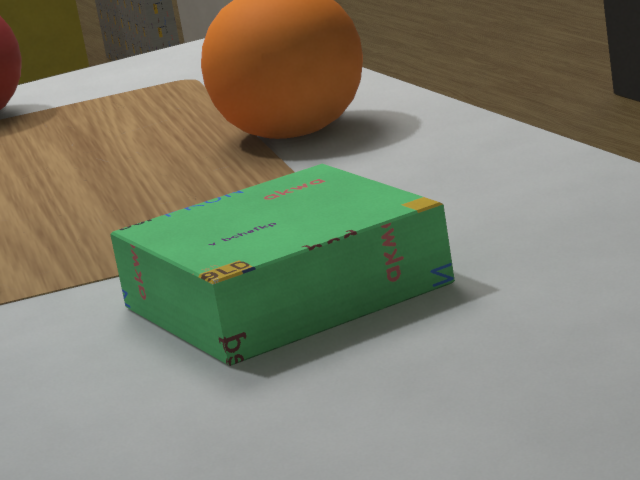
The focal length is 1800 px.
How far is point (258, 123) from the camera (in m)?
0.768
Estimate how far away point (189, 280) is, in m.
0.560
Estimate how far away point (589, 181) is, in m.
0.668
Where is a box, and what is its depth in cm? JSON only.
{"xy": [282, 260], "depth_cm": 55.5}
